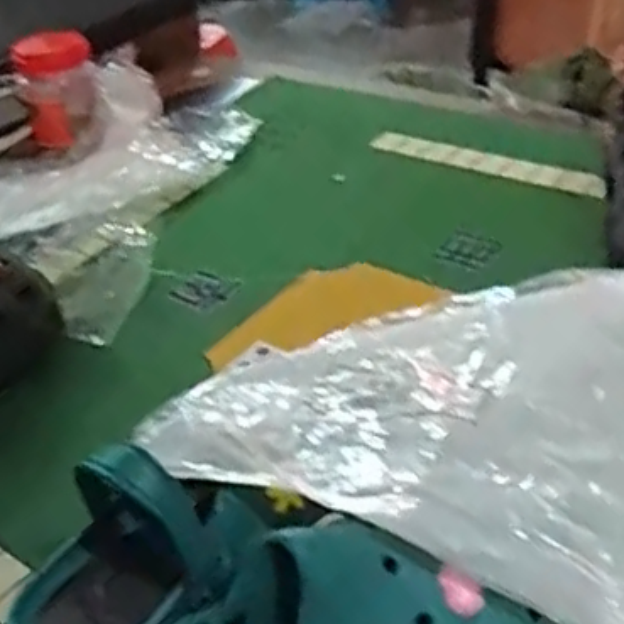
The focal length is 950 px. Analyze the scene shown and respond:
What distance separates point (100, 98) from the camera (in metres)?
1.068

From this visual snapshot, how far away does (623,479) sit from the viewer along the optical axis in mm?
497

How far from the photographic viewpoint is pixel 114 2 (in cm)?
159.7

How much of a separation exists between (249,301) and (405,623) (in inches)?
17.02

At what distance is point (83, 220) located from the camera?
37.67 inches

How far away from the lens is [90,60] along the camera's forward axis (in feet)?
3.531

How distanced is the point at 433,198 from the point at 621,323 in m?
0.394

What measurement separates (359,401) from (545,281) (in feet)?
0.483

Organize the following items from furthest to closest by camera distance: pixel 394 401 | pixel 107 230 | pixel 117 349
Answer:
pixel 107 230 → pixel 117 349 → pixel 394 401

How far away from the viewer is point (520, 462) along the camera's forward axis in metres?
0.494

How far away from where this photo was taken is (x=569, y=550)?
46.9 centimetres

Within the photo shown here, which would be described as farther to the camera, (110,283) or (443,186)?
(443,186)

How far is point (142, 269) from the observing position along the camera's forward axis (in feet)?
2.826

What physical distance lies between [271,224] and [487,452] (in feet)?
1.540

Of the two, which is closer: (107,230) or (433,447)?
(433,447)

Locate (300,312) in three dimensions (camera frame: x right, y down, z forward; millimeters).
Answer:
(-11, 0, 810)

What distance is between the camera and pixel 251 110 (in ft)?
3.726

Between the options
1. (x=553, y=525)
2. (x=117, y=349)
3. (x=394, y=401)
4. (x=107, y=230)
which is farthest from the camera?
(x=107, y=230)

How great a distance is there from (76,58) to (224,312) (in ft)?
1.212

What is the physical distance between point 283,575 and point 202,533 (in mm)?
50

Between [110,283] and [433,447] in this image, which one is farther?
[110,283]

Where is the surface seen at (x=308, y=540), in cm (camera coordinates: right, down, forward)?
(-0.2, 11.2, 47.2)

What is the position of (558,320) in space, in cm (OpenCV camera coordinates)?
(14.1, 0.5, 57.3)
